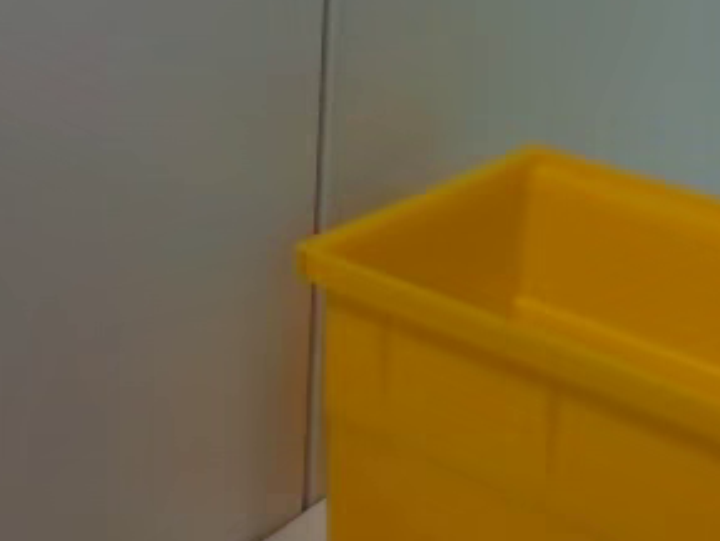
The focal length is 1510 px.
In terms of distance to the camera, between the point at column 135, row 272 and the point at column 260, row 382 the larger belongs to the point at column 260, row 382.
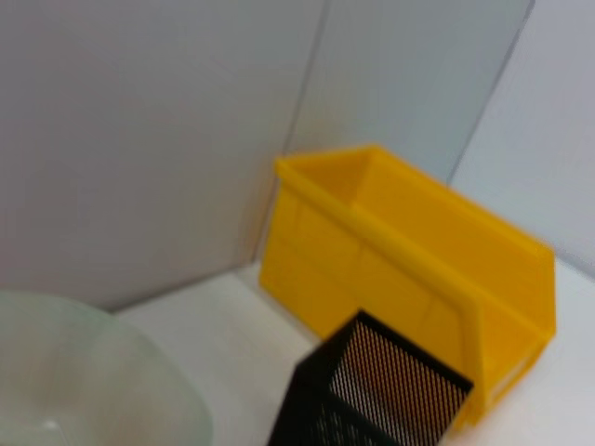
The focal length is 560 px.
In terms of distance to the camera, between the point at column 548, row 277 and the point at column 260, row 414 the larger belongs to the point at column 548, row 277.
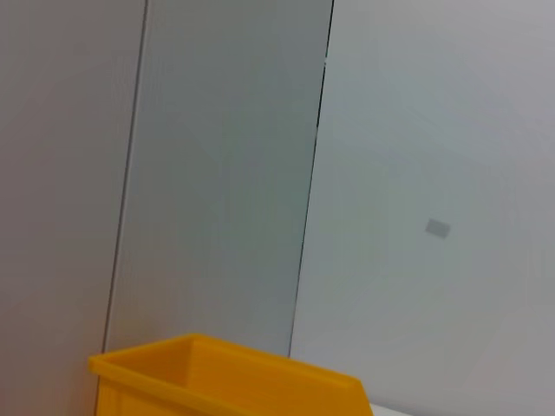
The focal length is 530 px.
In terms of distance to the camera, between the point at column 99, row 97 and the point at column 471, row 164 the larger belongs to the point at column 471, row 164.
